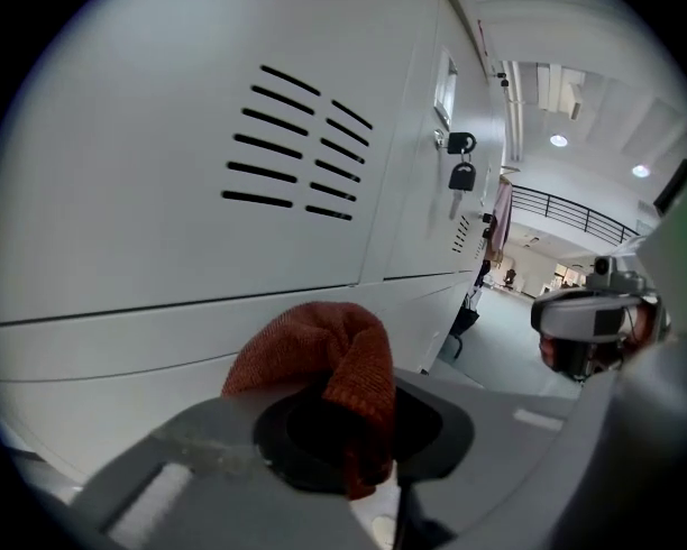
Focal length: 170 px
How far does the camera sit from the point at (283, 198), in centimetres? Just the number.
6.6
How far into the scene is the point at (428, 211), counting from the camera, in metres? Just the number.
0.149
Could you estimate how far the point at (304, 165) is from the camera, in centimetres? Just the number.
6.6
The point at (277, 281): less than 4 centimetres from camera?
No
